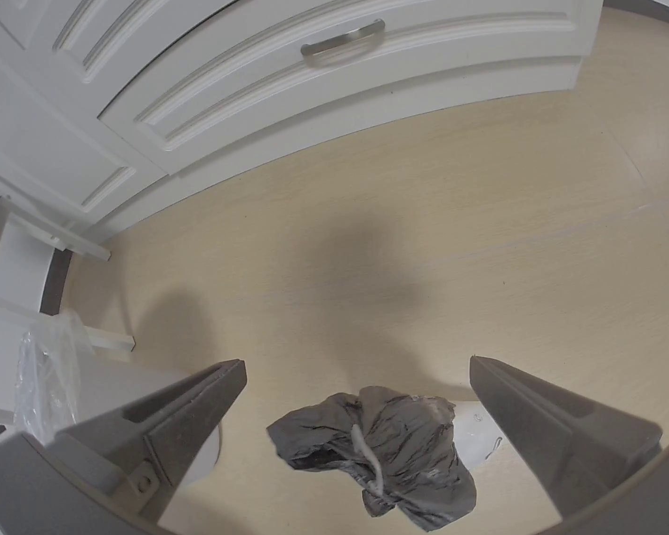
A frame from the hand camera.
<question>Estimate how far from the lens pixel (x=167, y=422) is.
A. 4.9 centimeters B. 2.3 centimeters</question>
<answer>A.</answer>
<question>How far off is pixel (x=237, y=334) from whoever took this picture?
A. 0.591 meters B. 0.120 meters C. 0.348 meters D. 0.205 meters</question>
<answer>C.</answer>
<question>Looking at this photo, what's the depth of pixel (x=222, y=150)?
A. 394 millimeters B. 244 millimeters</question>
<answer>A.</answer>
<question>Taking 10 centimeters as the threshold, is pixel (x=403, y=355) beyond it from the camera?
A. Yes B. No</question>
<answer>A.</answer>
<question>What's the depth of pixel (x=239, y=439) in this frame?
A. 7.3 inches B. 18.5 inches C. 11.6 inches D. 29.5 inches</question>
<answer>C.</answer>
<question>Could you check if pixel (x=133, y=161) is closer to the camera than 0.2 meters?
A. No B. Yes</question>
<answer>A.</answer>
